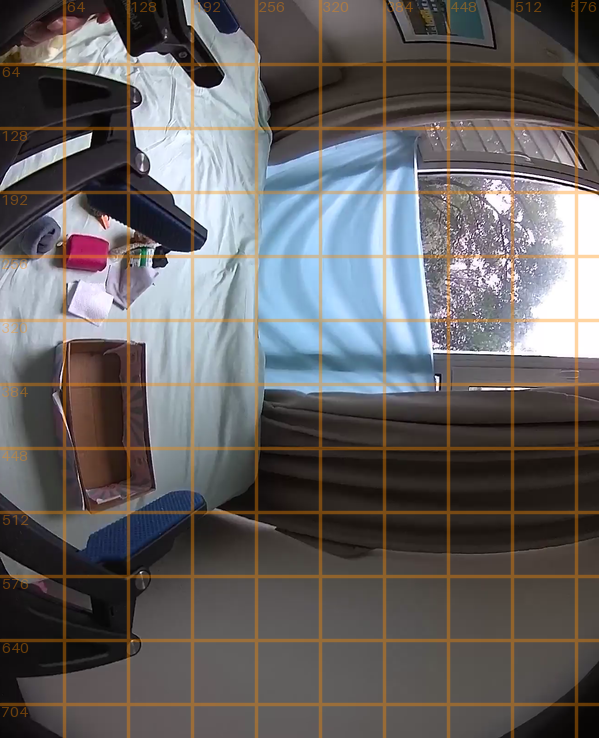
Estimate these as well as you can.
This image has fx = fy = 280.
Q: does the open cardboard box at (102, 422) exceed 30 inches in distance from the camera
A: No
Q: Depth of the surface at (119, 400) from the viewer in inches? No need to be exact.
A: 23
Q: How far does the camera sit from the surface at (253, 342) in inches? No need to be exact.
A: 39
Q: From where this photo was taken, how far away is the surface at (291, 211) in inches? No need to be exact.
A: 49
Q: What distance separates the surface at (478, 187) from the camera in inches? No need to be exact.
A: 33
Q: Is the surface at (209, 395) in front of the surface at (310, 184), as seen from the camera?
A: Yes
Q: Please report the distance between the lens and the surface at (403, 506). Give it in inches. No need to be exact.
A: 33
